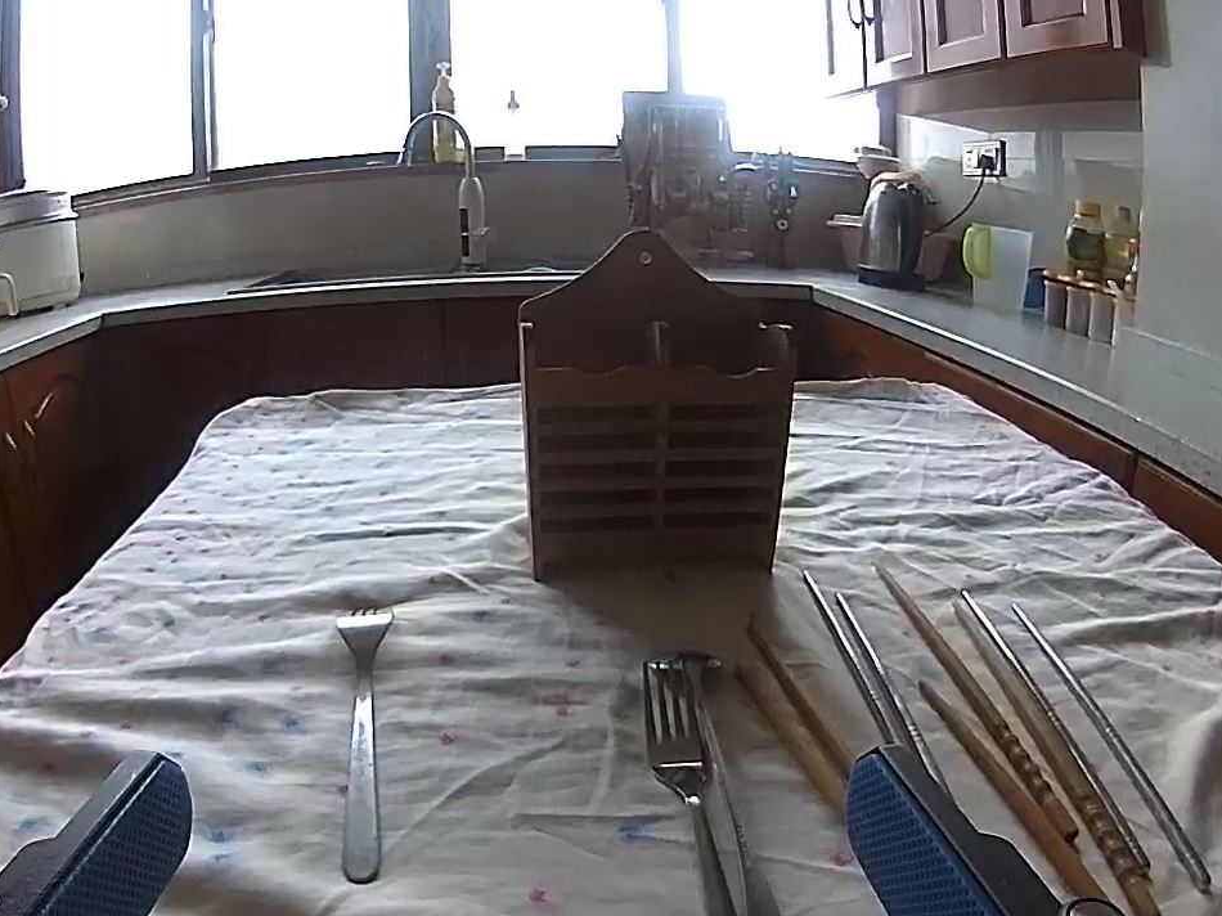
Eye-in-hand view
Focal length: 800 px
Prompt: How wide is the wooden holder at pixel (x=656, y=441), so I know how far to open the claw in meters?
Response: Approx. 0.147 m.

Prompt: Work out which of the wooden holder at pixel (x=656, y=441) and the spoon at pixel (x=740, y=840) is closer to the camera.
Response: The spoon.

Prompt: If you measured straight from the wooden holder at pixel (x=656, y=441) to the spoon at pixel (x=740, y=840) with a ruler, what would you get in meters?
Response: Approx. 0.224 m.

